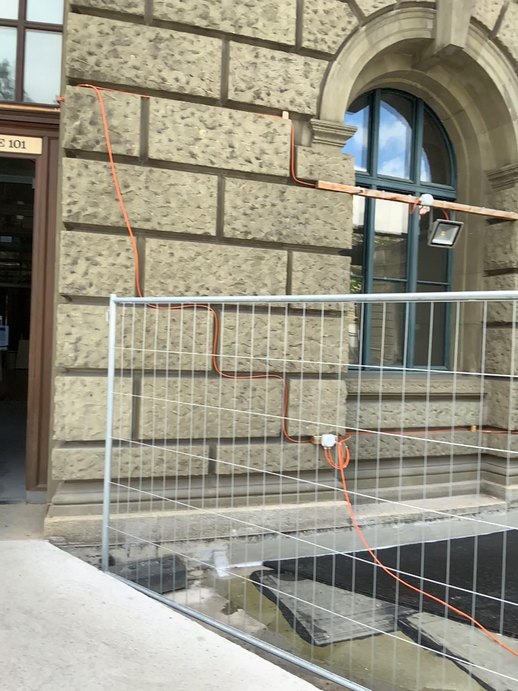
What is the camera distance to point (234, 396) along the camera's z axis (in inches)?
172

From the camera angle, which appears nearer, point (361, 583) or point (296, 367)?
point (361, 583)

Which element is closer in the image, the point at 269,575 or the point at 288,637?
the point at 288,637

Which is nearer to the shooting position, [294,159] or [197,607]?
[197,607]

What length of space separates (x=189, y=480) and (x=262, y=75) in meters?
3.13

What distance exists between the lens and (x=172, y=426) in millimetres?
4234

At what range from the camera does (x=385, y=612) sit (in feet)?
12.0

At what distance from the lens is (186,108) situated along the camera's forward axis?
13.9ft

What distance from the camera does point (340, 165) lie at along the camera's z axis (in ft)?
15.4

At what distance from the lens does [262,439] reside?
4457 millimetres

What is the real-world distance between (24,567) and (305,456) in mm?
2155

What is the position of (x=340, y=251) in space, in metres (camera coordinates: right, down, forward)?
(0.65, -0.75, 4.68)

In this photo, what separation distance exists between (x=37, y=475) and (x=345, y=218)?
315 centimetres

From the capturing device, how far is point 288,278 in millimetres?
4516

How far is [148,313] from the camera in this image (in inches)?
164

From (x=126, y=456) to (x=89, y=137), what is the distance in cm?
227

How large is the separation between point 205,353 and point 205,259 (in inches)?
27.9

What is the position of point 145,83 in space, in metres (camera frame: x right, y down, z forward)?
(-0.83, -1.87, 4.16)

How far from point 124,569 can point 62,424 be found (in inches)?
42.6

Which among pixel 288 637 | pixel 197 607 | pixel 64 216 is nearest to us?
pixel 288 637

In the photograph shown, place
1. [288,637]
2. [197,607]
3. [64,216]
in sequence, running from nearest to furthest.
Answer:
[288,637], [197,607], [64,216]

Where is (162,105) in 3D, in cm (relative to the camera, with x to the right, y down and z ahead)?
(-72, -174, 420)

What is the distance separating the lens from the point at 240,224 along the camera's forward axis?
4.39 meters
